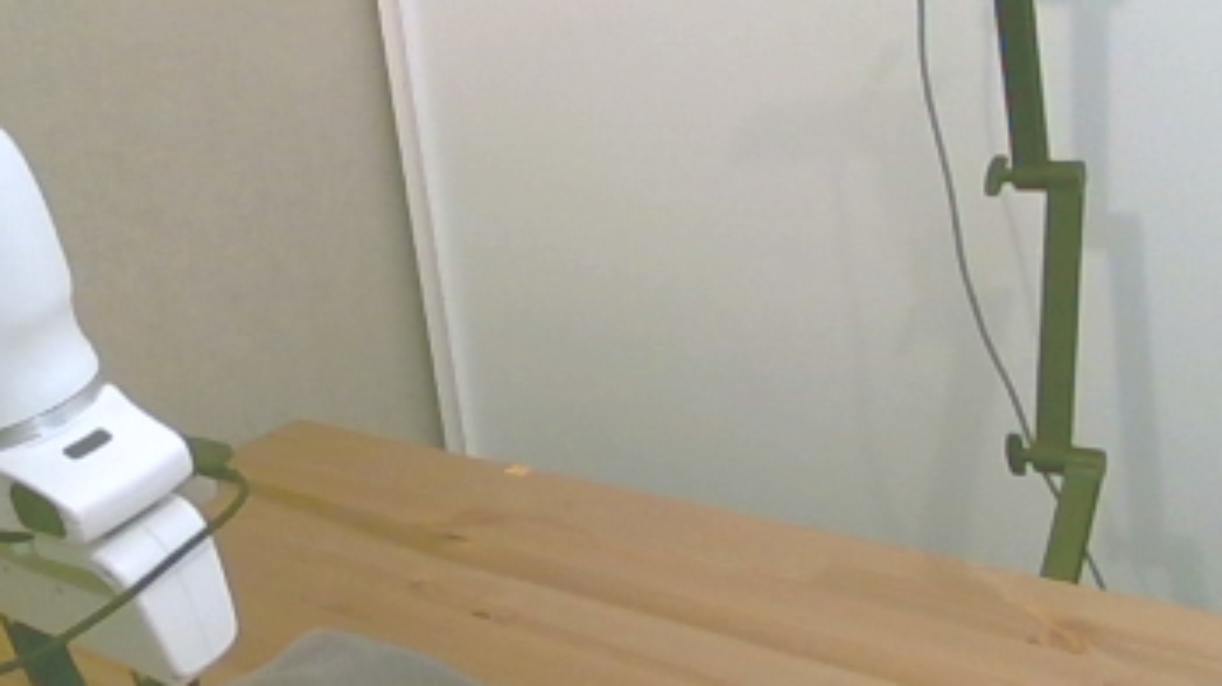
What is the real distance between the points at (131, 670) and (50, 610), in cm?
5.0
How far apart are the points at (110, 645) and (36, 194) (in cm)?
20.7
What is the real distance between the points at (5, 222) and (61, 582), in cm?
17.3
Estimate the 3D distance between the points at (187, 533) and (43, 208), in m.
0.16
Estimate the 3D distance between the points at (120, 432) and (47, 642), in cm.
16.1
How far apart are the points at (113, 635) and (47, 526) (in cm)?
6.8
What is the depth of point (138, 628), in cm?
60.7
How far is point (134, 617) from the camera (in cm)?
60.5
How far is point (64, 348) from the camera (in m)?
0.61
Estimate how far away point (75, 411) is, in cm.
61.5
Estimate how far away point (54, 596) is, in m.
0.65
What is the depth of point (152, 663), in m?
0.61
